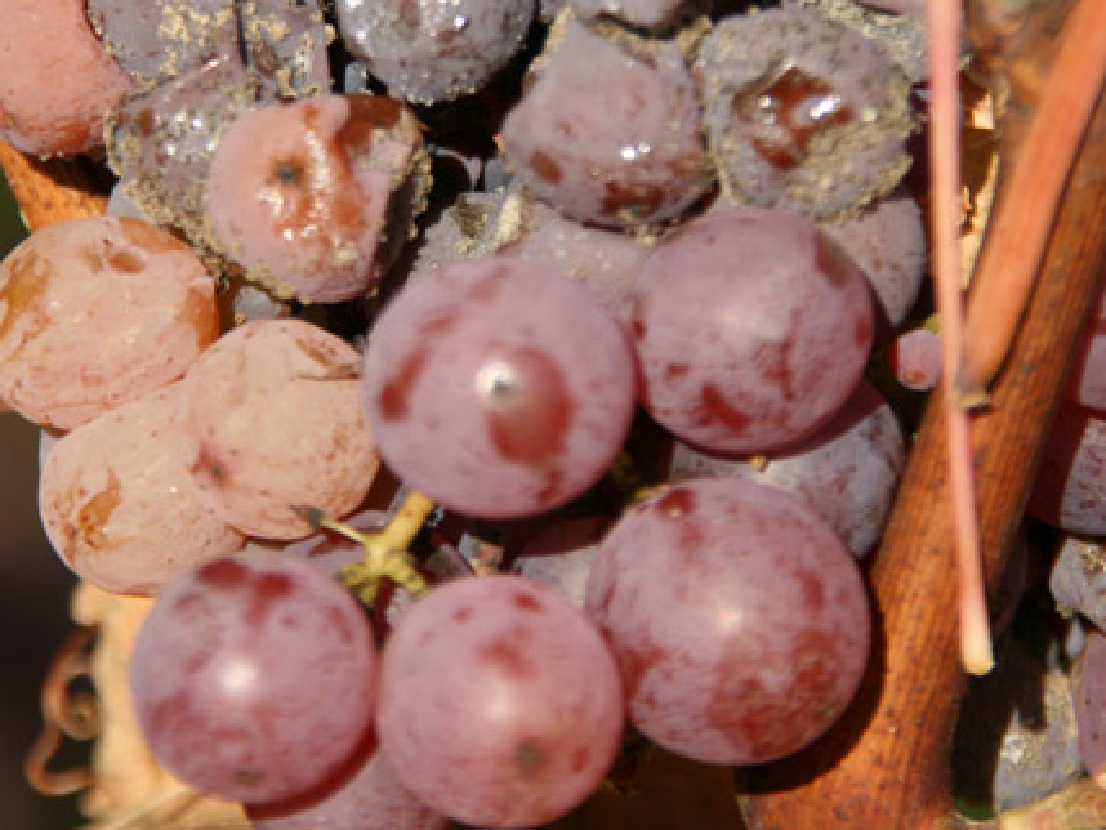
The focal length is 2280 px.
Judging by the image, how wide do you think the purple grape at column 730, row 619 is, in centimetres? 1.5
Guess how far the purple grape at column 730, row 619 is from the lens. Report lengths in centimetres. 11.9
